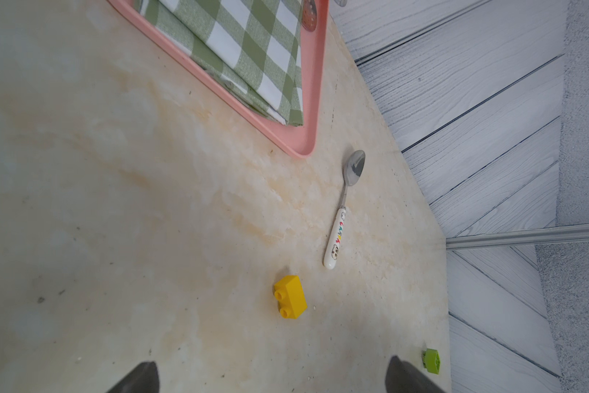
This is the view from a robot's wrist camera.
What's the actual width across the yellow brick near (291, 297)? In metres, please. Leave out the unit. 0.026
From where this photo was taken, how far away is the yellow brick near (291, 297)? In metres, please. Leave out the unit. 0.217
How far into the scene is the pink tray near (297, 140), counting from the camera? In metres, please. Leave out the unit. 0.272
